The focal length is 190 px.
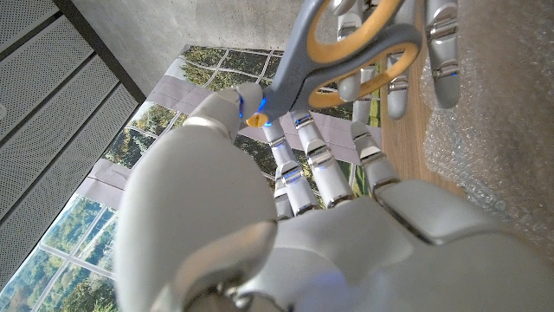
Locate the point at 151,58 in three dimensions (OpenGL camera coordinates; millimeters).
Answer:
(-753, 581, -1190)

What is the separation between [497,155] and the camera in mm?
224

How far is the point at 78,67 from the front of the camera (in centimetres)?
109.4

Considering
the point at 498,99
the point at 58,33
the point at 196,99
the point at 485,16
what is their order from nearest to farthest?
the point at 485,16 → the point at 498,99 → the point at 196,99 → the point at 58,33

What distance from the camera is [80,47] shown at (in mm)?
1089

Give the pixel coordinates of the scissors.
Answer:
(347, 52)

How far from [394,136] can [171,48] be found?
1.18m

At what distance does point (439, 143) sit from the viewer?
1.042 ft

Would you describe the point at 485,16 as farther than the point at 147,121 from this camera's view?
No

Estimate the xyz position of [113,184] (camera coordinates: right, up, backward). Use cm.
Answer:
(-42.0, -5.7, -50.8)

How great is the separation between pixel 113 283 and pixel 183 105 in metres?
0.51

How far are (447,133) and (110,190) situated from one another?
72.9 centimetres

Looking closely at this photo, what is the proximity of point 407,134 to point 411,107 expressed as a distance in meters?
0.06

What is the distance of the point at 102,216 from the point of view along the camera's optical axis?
1.546 feet

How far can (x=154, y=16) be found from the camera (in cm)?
96.2

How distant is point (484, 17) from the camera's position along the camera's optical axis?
18.1 centimetres

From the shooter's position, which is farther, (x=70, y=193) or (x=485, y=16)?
(x=70, y=193)

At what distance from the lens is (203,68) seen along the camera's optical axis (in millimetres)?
827
